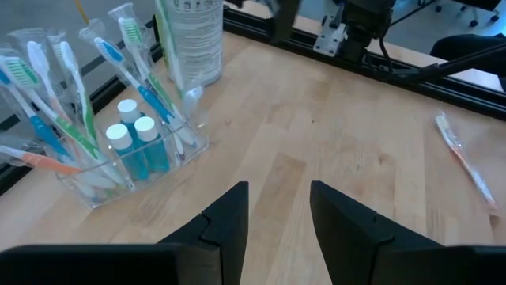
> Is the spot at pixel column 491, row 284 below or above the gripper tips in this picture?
below
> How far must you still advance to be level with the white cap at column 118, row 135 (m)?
0.170 m
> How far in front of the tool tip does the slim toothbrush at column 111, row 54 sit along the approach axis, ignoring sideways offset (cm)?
18.5 cm
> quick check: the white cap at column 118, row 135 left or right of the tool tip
left
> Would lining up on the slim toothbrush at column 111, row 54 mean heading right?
no
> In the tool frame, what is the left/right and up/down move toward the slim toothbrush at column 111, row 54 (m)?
left: 0.160 m, then up: 0.054 m
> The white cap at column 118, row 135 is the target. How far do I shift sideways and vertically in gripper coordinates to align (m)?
left: 0.160 m, then down: 0.030 m
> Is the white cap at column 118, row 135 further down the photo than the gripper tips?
no
